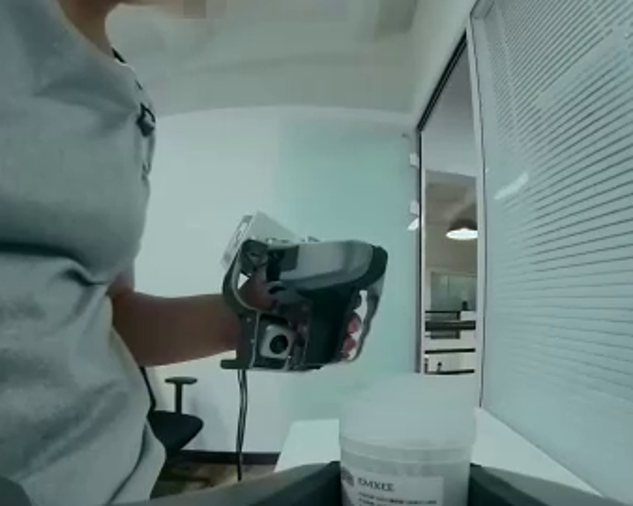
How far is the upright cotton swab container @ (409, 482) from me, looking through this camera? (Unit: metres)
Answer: 0.06
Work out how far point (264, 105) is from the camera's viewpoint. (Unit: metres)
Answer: 2.06
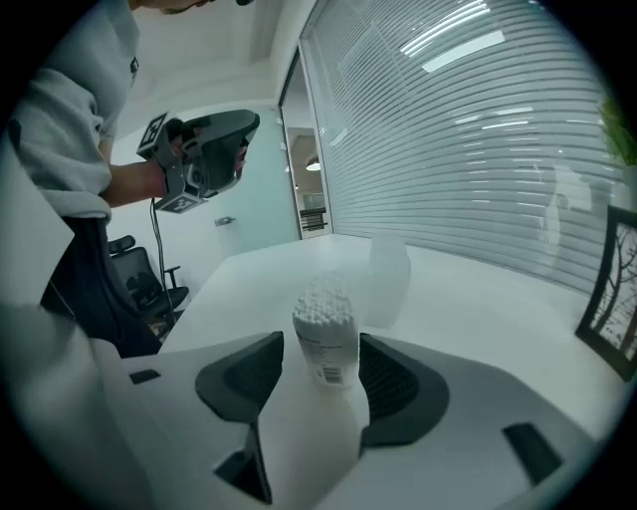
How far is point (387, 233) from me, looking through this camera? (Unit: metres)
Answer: 0.54
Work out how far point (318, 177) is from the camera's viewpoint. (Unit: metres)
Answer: 1.91
